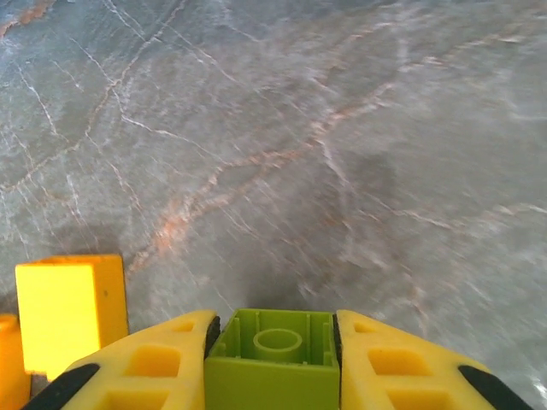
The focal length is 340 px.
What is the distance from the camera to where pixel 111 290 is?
0.12 meters

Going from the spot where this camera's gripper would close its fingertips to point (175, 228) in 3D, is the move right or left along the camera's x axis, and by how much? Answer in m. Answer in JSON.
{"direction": "left", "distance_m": 0.036}

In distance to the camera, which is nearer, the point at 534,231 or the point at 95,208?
the point at 534,231

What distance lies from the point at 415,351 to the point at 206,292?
7.3cm

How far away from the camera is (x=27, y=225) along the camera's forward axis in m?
0.13

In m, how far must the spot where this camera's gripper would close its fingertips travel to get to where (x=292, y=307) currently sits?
0.02

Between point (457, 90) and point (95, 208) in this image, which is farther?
point (95, 208)

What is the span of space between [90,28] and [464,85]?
13.0 cm

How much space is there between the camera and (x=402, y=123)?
4.02 inches

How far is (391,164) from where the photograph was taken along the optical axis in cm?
10.3

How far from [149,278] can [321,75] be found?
0.09 meters

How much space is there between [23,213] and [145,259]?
0.185 ft

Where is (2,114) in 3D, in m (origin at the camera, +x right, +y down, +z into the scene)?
(-0.109, -0.035, 0.132)

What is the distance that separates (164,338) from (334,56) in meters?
0.09

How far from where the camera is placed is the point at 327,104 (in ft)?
0.35

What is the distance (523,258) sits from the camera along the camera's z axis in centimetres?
9.7

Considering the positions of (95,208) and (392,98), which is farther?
(95,208)

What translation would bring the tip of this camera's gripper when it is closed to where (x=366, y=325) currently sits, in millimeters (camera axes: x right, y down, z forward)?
(21, -5, -12)

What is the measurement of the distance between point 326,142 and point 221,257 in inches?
2.07

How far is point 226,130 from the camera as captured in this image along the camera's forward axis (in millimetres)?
113

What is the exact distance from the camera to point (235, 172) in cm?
11.3

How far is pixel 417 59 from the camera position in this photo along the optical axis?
0.10 meters

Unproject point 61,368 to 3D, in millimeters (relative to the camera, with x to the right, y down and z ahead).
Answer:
(-74, 57, 114)

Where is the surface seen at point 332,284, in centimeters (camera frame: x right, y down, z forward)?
(1.8, 2.7, 10.9)

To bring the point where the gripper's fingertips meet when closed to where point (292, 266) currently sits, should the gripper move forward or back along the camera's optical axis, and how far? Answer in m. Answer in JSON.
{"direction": "forward", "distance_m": 0.018}
